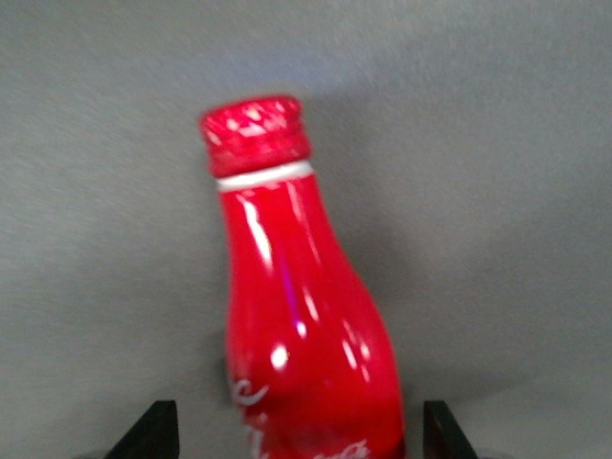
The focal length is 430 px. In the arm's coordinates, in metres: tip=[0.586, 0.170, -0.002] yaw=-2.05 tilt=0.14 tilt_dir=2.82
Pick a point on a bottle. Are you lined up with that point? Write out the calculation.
Bottle: pixel (313, 376)
Going straight down, the gripper lands at: (295, 409)
Offset right in the image ≈ 0.007 m
Offset up in the image ≈ 0.027 m
Image right, in the arm's axes = (cos(yaw), sin(yaw)) = (cos(-2.05), sin(-2.05)) = (-0.461, -0.887)
Image up, in the arm's axes = (-sin(yaw), cos(yaw)) = (0.887, -0.461)
Move = offset right × image right + offset up × image up = 0.007 × (-0.461, -0.887) + 0.027 × (0.887, -0.461) = (0.021, -0.019) m
New position = tip + move = (0.586, 0.170) + (0.021, -0.019) = (0.607, 0.151) m
Distance to move = √(0.021² + (-0.019)²) = 0.028 m
Lined up (within 0.02 m)? 0.028 ≥ 0.02, so no
